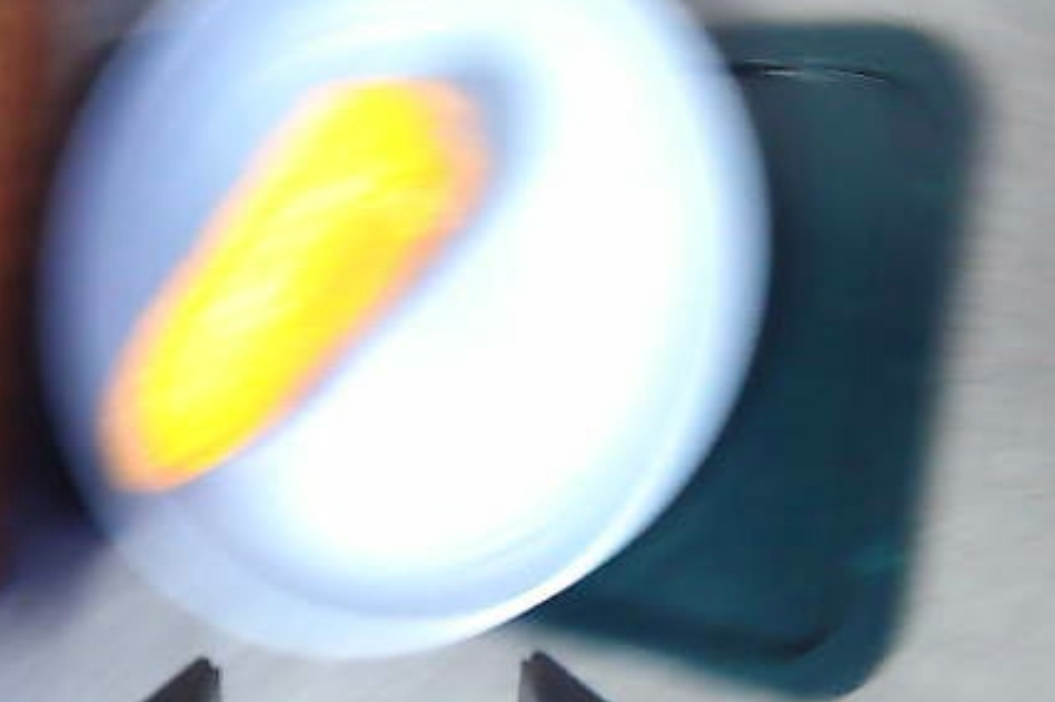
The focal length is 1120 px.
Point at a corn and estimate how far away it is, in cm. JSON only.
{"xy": [294, 276], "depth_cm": 28.1}
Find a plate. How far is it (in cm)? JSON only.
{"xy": [619, 400], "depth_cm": 28.0}
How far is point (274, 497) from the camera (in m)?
0.324
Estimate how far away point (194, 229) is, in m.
0.340
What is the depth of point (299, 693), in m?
0.326
